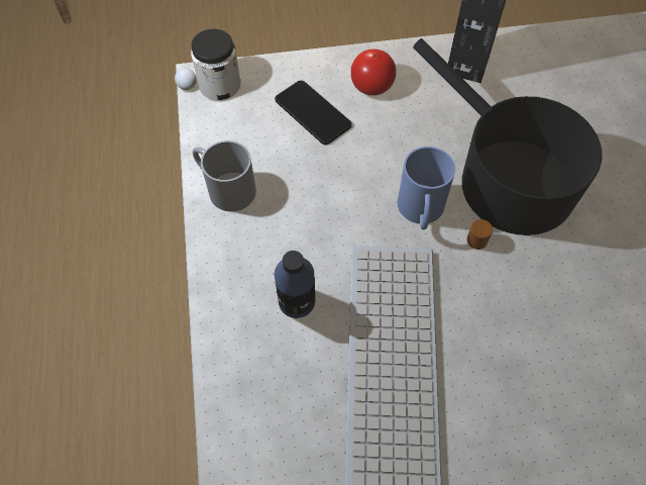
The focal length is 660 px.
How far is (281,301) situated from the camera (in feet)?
3.240

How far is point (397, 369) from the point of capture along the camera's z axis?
96.1cm

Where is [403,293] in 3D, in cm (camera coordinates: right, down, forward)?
(12.4, 7.9, 102.2)

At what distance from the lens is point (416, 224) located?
3.607 feet

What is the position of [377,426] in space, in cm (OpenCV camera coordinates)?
(7.5, 25.7, 92.1)

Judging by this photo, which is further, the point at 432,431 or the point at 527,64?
the point at 527,64

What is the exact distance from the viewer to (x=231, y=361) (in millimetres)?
986

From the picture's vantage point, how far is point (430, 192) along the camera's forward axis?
1.017 m

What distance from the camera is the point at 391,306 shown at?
100.9 centimetres

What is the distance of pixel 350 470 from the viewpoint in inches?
35.28

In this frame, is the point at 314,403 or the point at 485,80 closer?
the point at 314,403

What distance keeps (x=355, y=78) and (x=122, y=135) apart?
3.556 ft

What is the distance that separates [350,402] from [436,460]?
140 millimetres

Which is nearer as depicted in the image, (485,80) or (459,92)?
(459,92)

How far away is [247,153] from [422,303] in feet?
1.197

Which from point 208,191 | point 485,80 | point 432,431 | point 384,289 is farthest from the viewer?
point 485,80

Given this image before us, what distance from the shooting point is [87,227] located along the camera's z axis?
1879mm

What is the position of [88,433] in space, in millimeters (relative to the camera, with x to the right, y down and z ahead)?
(-567, 463, 1598)

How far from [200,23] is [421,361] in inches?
66.79

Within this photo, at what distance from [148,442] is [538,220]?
3.495ft

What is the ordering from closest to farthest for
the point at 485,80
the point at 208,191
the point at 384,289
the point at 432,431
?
the point at 432,431 < the point at 384,289 < the point at 208,191 < the point at 485,80

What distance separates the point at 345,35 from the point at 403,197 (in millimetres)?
1330

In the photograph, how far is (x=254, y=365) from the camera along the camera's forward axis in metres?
0.983
